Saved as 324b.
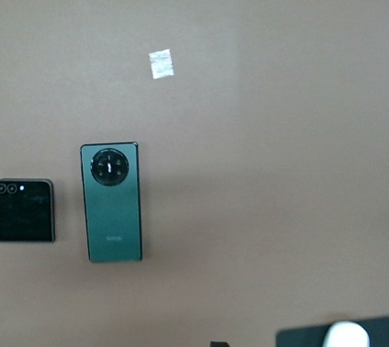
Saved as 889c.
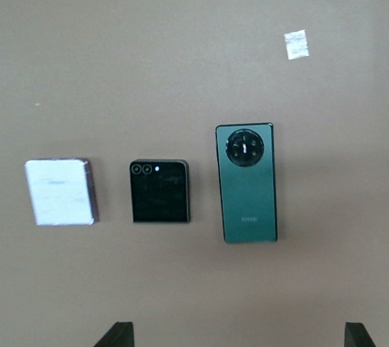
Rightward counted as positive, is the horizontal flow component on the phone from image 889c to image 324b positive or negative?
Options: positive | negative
negative
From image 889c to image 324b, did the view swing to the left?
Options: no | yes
no
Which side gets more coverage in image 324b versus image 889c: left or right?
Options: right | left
right
